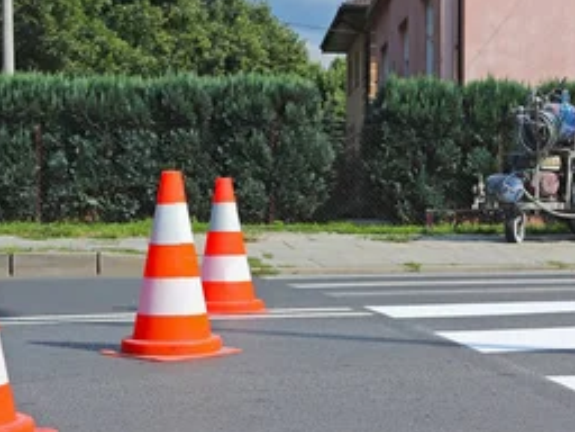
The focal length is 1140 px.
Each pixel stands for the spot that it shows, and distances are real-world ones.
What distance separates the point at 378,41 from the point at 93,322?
871 inches

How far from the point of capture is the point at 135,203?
16197 mm

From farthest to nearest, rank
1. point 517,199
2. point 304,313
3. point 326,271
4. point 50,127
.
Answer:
point 50,127, point 517,199, point 326,271, point 304,313

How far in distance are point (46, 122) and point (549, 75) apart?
822 centimetres

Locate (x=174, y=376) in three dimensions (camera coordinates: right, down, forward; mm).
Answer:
(-538, 764, 5425)

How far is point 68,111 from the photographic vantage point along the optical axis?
16.0m

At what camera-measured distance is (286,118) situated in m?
16.2

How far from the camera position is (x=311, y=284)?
32.1 ft

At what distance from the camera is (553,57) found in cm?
1868

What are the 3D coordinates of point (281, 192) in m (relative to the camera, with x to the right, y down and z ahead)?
(-0.08, -0.34, 16.22)

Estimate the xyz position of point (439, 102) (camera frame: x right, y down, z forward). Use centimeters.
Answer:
(218, -163, 1621)

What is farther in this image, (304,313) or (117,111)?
(117,111)

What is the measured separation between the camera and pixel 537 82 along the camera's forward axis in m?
18.2

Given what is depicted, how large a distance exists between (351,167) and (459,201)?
1679mm

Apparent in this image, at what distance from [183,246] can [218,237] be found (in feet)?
5.37

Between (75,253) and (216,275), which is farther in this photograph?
(75,253)

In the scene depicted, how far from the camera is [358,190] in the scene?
16.7 meters

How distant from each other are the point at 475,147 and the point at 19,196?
649 centimetres

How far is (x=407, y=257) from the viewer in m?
12.0

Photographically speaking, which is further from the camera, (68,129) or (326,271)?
(68,129)

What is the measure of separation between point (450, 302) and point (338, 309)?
0.91 metres

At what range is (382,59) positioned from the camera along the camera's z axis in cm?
2784

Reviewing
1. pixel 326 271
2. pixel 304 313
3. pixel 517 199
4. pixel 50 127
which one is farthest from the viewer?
pixel 50 127
